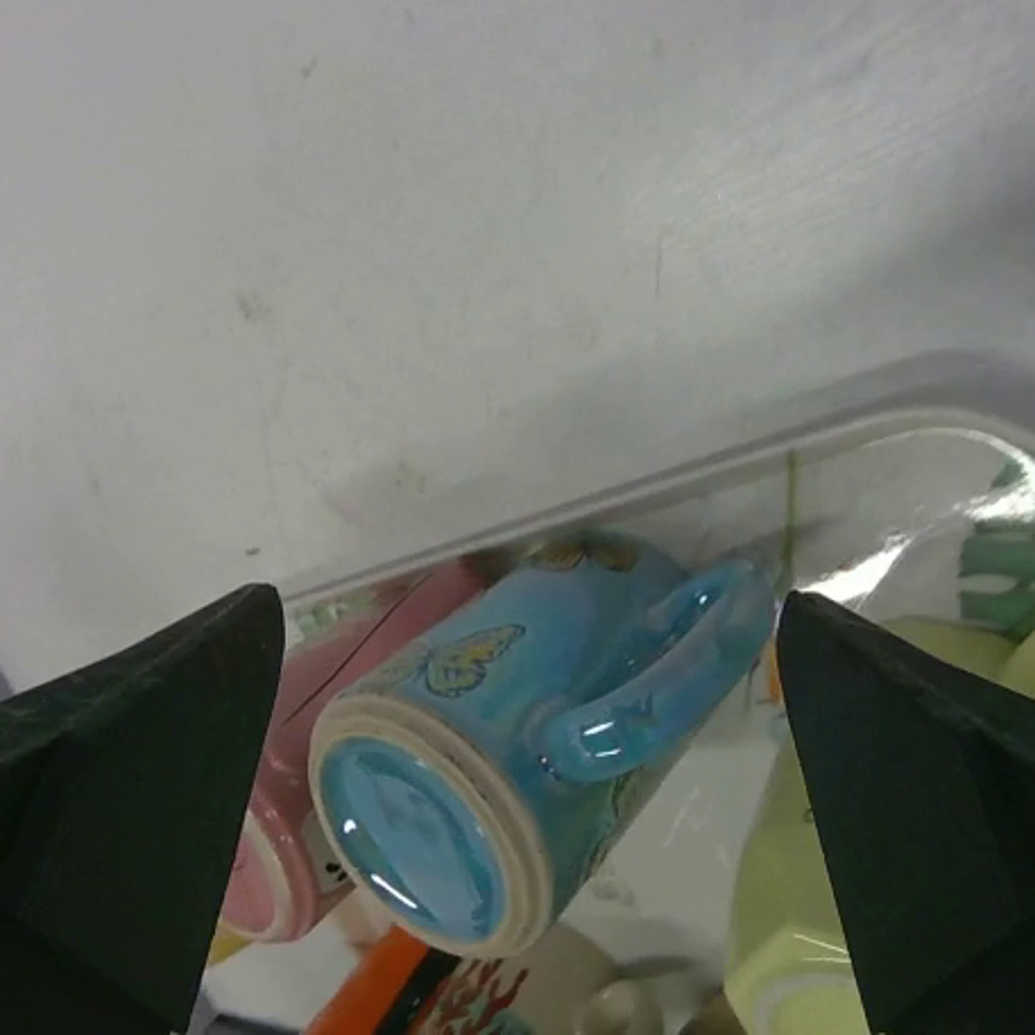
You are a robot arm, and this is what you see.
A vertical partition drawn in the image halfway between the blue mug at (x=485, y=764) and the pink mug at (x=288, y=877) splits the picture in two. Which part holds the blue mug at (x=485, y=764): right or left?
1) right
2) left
1)
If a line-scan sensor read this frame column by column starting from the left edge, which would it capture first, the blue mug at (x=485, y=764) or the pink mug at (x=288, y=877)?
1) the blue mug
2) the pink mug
2)
